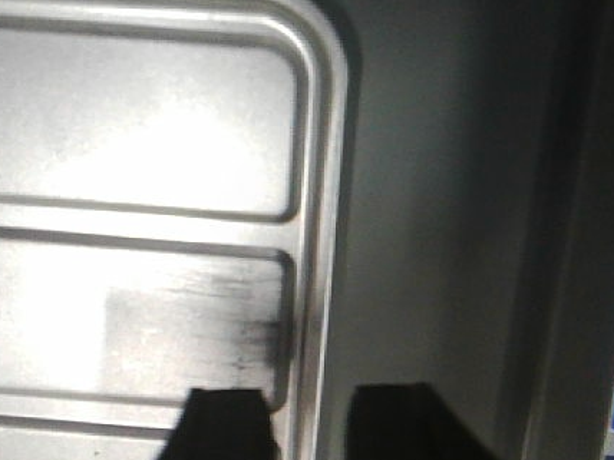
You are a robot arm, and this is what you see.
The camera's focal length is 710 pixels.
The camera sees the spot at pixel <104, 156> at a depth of 0.157 meters.
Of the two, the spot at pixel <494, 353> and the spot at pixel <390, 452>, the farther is the spot at pixel <494, 353>.
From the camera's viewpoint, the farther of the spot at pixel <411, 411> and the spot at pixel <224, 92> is the spot at pixel <224, 92>.
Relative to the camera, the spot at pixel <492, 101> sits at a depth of 0.155 meters.
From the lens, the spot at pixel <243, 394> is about 0.104 meters away.
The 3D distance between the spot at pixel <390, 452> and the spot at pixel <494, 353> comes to 0.084 meters.
